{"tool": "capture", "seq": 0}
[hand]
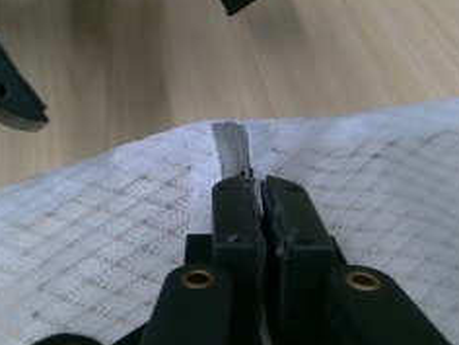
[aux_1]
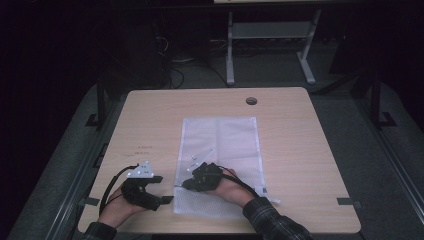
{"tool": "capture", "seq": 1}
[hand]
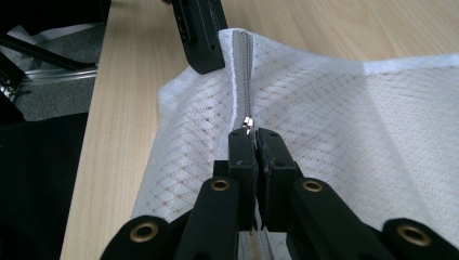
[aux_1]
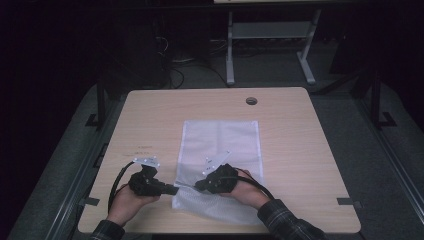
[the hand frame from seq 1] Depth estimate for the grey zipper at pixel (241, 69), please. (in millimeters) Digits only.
122

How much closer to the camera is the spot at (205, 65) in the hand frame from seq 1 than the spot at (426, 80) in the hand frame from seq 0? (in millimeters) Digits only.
39

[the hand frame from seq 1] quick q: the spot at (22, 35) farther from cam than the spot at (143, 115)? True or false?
true

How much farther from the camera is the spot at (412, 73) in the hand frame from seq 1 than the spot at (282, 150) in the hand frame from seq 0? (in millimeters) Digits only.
42

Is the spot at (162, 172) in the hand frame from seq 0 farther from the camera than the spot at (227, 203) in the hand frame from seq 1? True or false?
true

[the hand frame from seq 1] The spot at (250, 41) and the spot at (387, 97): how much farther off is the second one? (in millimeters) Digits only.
46

